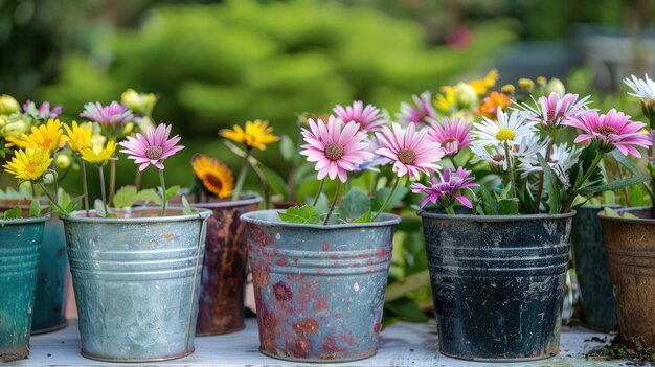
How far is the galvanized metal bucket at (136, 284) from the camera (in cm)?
156.7
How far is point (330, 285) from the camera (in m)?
1.565
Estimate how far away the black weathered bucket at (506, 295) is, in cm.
156.2
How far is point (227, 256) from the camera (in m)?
1.709
